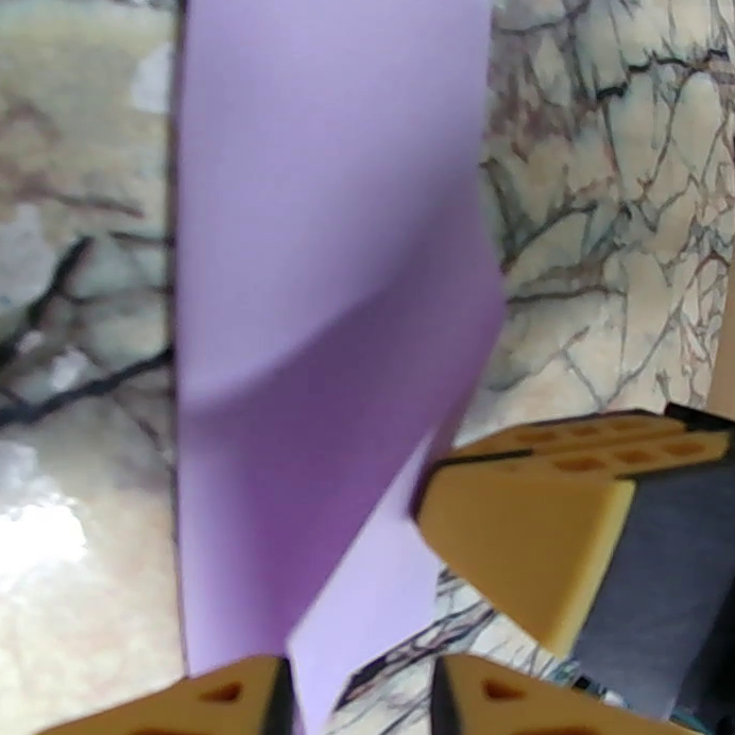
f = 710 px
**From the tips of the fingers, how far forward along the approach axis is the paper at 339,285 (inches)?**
It's 3.2in.

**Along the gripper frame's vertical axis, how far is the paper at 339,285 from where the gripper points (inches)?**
Move the gripper 0.8in up.

